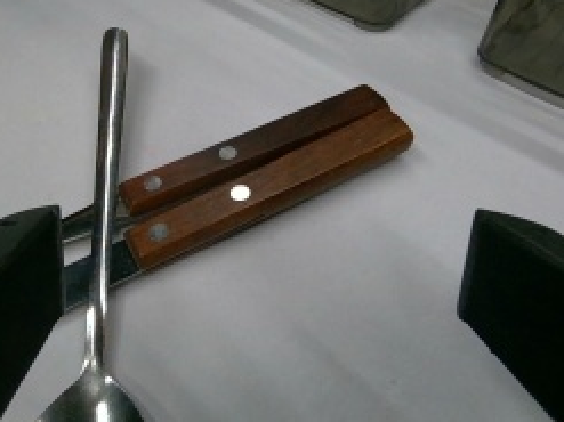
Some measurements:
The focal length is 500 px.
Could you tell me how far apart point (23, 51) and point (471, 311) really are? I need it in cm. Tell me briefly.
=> Estimated: 20.9 centimeters.
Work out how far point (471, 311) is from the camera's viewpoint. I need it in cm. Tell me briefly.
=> Close to 9.8 centimeters.
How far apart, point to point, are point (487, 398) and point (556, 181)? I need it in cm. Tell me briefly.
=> 8.1 centimeters
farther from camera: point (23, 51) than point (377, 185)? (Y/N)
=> Y
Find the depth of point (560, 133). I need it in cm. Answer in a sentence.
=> Point (560, 133) sits about 18.7 centimeters away.
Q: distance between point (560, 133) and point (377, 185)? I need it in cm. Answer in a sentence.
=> That's roughly 7.1 centimeters.
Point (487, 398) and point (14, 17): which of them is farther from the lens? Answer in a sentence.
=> Point (14, 17) is the more distant one.
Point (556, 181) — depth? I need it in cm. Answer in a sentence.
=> I'd say 17.3 centimeters.
